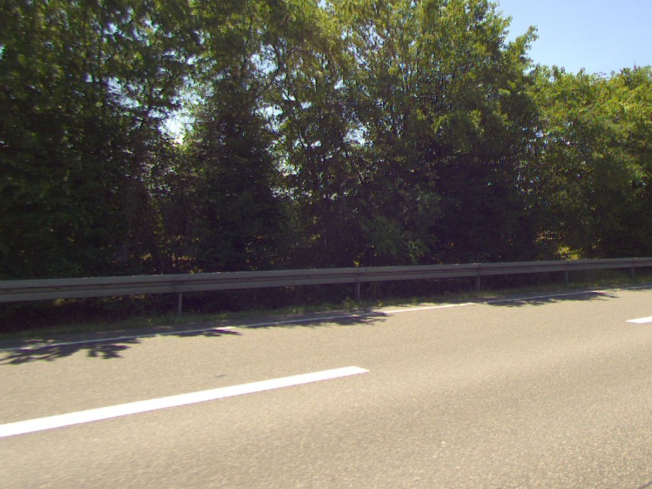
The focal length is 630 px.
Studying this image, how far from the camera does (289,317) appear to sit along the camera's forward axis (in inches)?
435

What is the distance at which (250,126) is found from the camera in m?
13.6

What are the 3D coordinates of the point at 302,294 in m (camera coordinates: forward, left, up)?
(15.59, 0.55, -1.18)

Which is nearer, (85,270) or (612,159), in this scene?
(85,270)

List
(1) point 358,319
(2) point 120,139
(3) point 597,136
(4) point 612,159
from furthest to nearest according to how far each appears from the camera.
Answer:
(3) point 597,136
(4) point 612,159
(2) point 120,139
(1) point 358,319

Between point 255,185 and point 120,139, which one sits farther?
point 255,185

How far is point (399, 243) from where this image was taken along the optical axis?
1580 cm

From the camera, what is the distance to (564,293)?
15.0 m

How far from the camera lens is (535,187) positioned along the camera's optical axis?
1876cm

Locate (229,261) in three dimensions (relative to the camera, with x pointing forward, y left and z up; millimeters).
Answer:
(13370, 1981, -346)

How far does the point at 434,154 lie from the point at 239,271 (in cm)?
979

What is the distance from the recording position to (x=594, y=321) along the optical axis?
10.4 metres

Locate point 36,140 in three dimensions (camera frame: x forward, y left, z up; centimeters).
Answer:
(1173, 515, 179)

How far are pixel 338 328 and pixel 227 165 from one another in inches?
220

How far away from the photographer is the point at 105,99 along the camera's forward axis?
12687 mm

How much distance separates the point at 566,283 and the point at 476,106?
5.54 meters

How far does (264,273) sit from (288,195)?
3806 mm

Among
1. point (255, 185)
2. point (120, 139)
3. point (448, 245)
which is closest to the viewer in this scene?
point (120, 139)

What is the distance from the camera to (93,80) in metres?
11.9

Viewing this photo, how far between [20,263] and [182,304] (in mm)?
3059

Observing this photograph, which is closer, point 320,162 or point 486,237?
point 320,162

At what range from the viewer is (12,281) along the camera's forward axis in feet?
32.0

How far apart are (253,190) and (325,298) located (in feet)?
10.2
